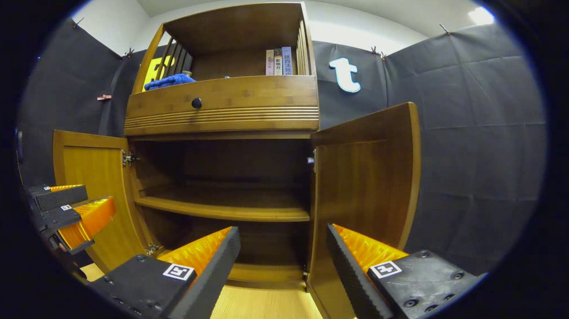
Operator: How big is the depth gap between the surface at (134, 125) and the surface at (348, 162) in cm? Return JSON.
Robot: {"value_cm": 14.4}
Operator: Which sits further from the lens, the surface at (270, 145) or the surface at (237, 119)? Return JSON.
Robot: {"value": "surface at (270, 145)"}
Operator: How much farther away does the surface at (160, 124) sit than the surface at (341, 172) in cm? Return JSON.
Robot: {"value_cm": 11.7}
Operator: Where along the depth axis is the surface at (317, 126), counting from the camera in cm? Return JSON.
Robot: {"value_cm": 39.1}
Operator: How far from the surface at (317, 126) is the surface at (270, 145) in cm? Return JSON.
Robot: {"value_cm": 41.2}
